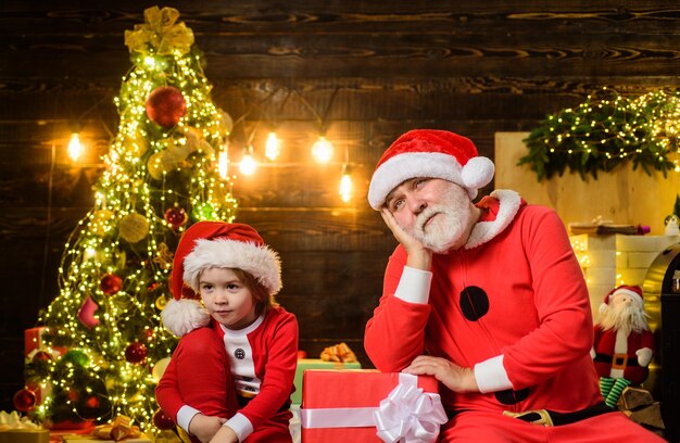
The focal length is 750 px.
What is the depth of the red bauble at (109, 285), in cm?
349.6
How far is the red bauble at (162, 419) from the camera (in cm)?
320.5
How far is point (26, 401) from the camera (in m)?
3.518
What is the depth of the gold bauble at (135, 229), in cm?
360.2
